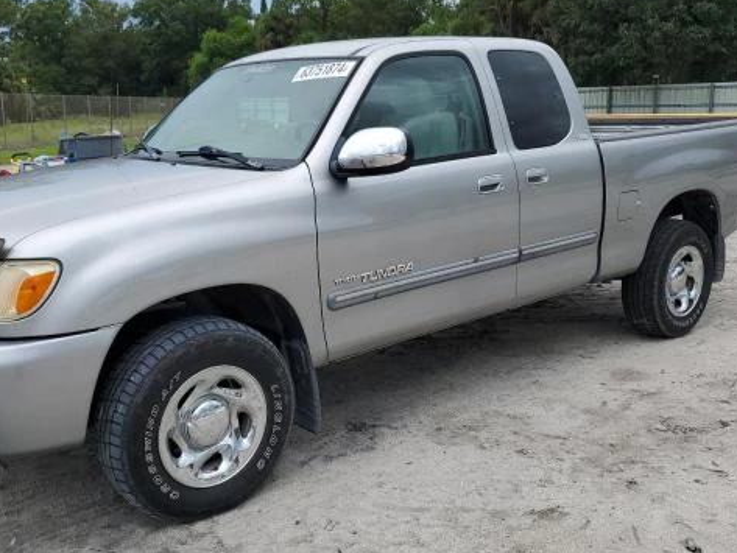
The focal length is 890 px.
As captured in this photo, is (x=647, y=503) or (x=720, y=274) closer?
(x=647, y=503)

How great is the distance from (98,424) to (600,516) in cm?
194

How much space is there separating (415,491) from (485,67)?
223 centimetres

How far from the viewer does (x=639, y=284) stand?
557 cm

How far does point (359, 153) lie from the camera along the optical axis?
3696 millimetres

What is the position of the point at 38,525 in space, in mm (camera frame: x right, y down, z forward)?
(-1304, 984, 3475)

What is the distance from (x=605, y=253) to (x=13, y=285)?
11.2 ft

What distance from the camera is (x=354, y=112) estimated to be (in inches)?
157

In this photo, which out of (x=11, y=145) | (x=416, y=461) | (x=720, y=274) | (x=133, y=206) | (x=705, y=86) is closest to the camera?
(x=133, y=206)

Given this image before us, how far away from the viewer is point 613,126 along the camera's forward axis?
656 centimetres

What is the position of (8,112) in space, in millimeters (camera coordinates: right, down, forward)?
(-12634, -5743, 30941)

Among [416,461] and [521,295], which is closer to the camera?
[416,461]

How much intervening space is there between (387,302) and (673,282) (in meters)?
2.51

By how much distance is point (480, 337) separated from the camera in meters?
5.96

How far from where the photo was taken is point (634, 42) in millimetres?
45547

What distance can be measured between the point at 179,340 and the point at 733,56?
48.5 metres

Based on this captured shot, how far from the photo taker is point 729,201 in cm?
608

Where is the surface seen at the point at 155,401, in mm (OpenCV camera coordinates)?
(-772, 451, 3203)

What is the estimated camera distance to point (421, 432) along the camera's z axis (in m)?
4.36

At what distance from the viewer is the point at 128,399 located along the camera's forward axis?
315 centimetres

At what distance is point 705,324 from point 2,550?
4.75 metres

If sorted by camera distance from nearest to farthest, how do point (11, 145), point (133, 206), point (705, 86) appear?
point (133, 206) < point (11, 145) < point (705, 86)

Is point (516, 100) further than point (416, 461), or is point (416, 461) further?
point (516, 100)
